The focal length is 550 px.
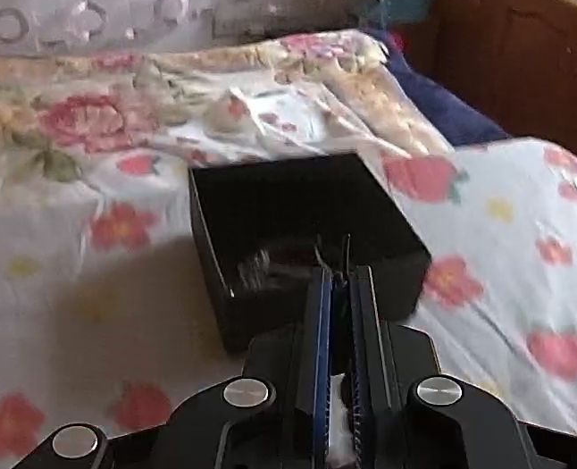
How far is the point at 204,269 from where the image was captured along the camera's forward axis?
1.191ft

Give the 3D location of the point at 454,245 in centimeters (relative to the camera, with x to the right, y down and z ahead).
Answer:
(12.8, 1.0, 41.4)

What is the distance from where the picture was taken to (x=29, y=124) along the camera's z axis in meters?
1.03

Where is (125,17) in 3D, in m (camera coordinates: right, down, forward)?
(-0.643, -0.808, 1.928)

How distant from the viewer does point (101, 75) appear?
4.120ft

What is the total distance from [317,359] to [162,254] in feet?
1.02

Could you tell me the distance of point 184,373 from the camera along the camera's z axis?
1.018 ft

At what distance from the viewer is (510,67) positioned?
1657mm

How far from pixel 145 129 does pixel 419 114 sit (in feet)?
1.97

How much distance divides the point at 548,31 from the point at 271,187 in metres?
1.46

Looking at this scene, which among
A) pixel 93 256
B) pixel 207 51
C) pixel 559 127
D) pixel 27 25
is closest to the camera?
pixel 93 256

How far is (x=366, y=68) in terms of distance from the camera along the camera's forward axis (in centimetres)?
132.5

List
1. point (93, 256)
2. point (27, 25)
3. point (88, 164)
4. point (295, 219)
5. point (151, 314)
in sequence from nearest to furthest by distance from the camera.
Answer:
1. point (151, 314)
2. point (93, 256)
3. point (295, 219)
4. point (88, 164)
5. point (27, 25)

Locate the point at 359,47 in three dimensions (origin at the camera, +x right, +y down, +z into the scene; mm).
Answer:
(188, -498, 1403)

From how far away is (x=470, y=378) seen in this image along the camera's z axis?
12.41 inches

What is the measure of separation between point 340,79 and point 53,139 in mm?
688

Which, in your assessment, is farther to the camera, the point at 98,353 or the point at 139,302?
the point at 139,302

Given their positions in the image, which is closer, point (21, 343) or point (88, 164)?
point (21, 343)

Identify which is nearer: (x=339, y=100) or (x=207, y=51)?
(x=339, y=100)

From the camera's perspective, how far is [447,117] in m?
1.20

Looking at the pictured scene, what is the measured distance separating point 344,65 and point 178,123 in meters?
0.49

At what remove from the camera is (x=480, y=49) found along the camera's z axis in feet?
5.80

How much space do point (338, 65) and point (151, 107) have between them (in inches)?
19.30
